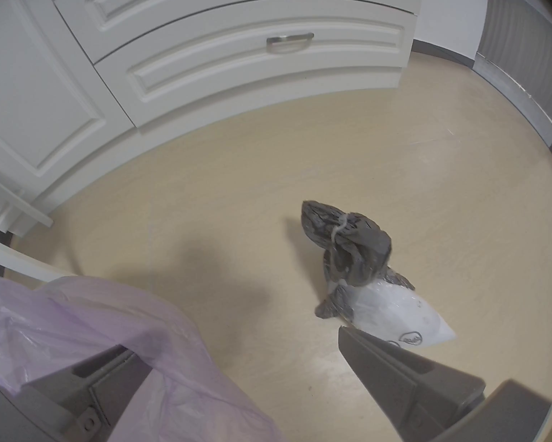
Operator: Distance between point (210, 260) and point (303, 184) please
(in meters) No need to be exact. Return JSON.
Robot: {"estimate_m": 0.20}
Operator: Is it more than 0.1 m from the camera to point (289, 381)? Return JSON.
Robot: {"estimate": true}
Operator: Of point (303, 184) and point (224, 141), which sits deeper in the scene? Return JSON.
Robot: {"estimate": "point (224, 141)"}
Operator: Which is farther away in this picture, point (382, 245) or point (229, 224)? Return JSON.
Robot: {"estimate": "point (229, 224)"}
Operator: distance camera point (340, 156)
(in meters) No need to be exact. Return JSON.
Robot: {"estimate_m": 0.36}
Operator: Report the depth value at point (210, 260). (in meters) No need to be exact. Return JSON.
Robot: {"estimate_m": 0.27}
